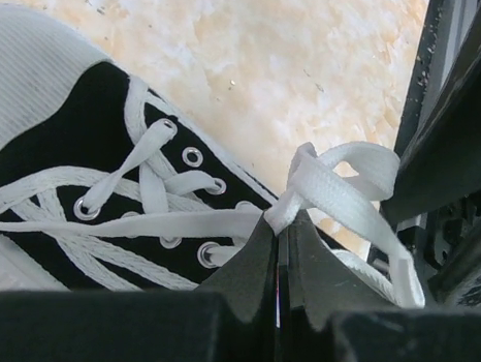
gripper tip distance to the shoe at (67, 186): 3.0 in
